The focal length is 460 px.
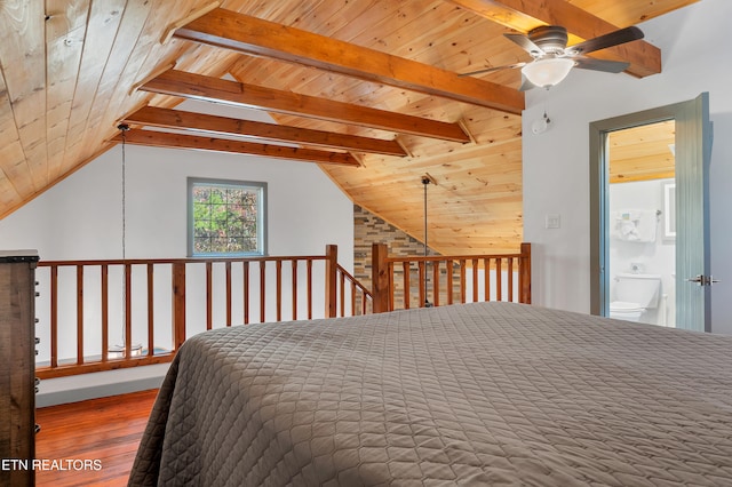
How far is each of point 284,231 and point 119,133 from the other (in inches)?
93.4

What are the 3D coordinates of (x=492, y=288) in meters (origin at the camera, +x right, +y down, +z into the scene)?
(1.74, 0.62, 6.39)

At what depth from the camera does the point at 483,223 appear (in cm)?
612

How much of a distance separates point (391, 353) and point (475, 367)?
0.77 feet

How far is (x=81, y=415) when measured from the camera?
9.66ft

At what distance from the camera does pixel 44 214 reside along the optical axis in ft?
16.2

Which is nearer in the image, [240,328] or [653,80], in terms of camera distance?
[240,328]

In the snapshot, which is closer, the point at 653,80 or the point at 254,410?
the point at 254,410

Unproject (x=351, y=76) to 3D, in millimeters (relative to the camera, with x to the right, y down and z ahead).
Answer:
(-94, -1104, 3051)

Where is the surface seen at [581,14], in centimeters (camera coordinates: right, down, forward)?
(119, -126, 255)

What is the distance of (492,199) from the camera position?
5477 millimetres

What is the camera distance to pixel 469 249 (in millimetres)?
6988

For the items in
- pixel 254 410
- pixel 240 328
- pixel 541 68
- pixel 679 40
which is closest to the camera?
pixel 254 410

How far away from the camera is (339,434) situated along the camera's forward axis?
760 mm

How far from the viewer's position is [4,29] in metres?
1.10

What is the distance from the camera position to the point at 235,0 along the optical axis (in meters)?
3.30

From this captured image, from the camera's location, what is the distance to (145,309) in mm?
5363

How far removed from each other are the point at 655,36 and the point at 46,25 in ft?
10.9

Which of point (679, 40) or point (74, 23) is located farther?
point (679, 40)

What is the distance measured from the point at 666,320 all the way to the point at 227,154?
5313mm

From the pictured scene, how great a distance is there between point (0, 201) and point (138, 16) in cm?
291

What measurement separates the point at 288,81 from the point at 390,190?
7.11 feet

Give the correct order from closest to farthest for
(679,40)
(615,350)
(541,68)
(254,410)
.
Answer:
(254,410), (615,350), (541,68), (679,40)
